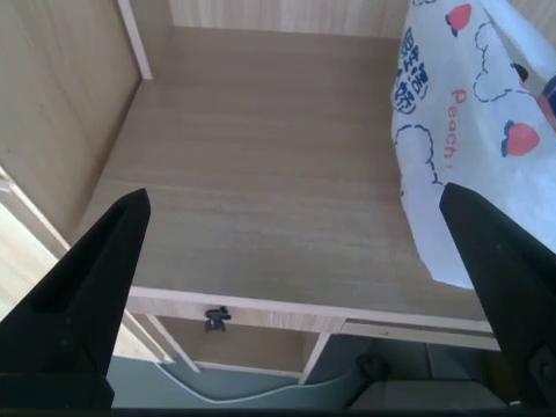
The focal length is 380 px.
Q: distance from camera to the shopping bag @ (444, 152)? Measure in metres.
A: 0.38 m
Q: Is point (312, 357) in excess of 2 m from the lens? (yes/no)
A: no
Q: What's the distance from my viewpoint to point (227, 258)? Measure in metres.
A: 0.40 m
